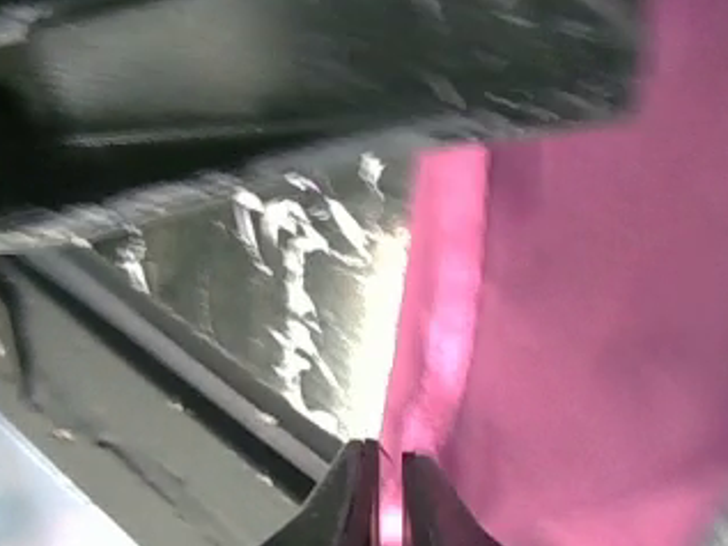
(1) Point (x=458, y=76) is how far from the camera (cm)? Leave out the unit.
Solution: 9.4
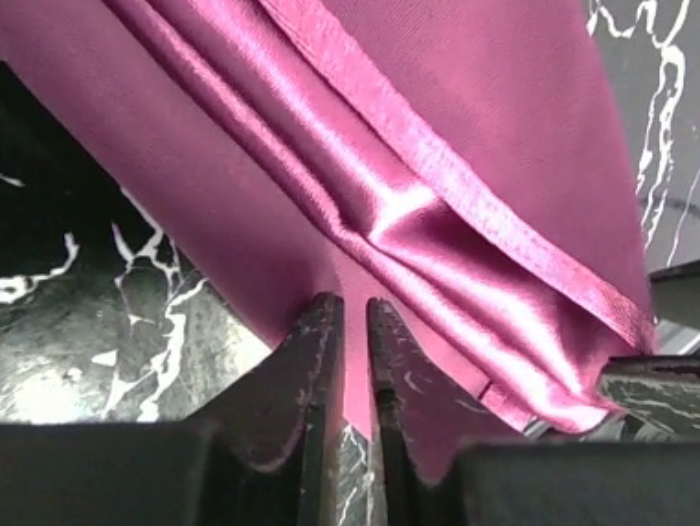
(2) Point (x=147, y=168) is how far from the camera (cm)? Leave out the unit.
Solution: 11.3
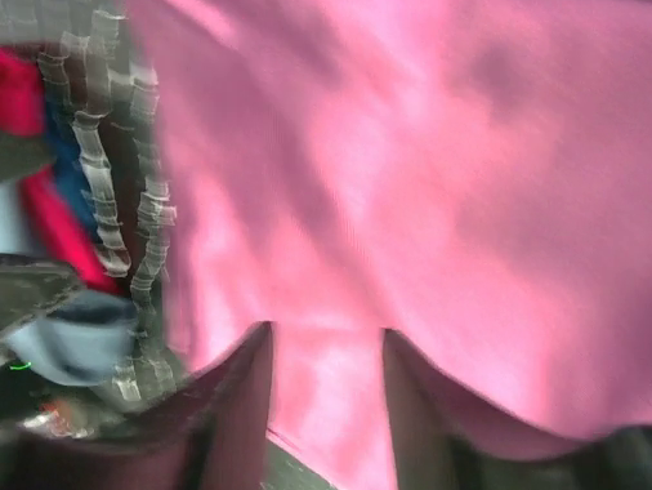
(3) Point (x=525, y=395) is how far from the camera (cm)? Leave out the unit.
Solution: 17.7
